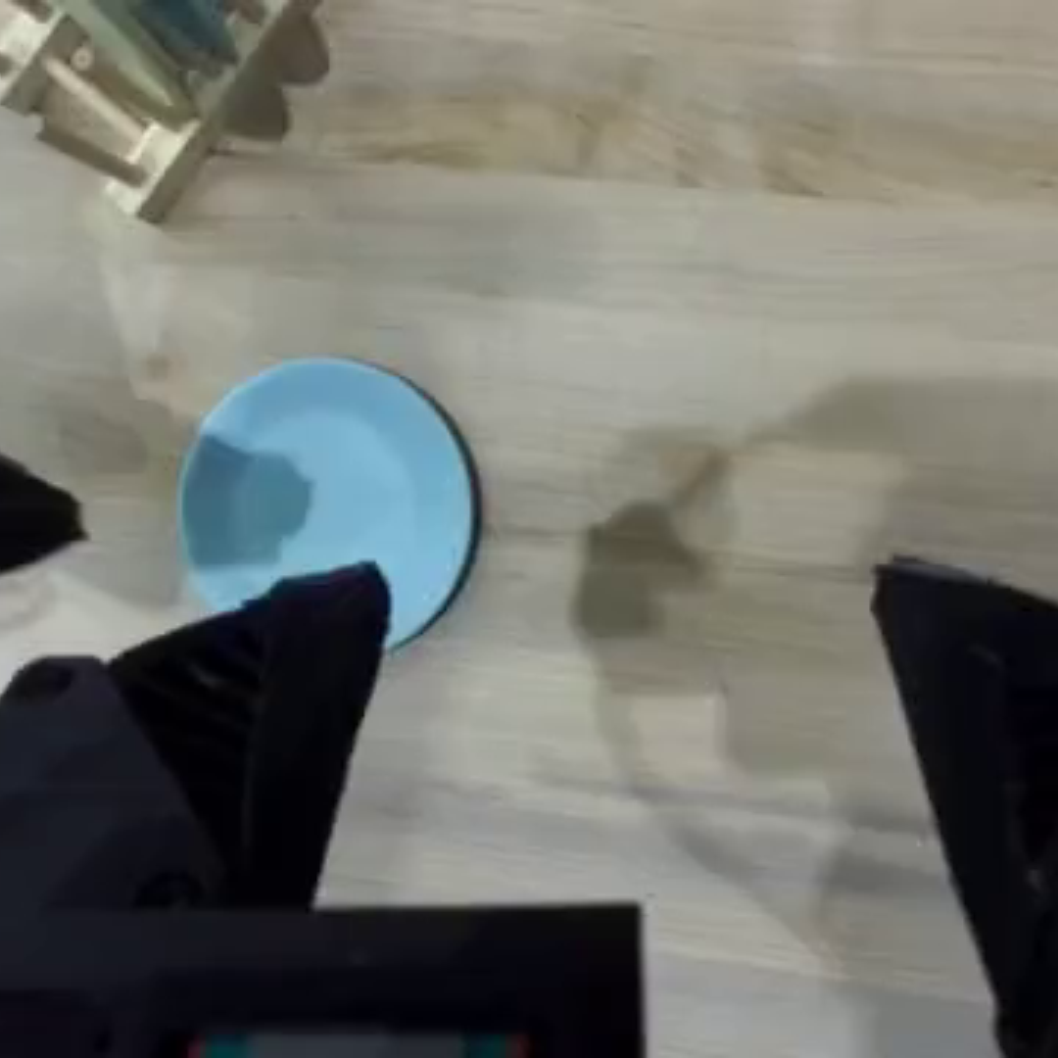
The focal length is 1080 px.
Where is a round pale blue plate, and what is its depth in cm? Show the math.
Position in the image: (327, 471)
Edge pixels: (186, 463), (476, 528)
Size in pixels = sqrt((476 - 186)^2 + (528 - 463)^2) = 297 px
Real size ≈ 11.5 cm
Distance = focal length * real size / size in pixels = 1080 * 11.5 / 297 = 41.8 cm
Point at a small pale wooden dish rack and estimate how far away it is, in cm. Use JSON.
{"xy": [151, 145], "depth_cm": 39.8}
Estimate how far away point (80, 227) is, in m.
0.419
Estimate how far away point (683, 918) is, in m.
0.401
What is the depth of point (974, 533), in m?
0.384
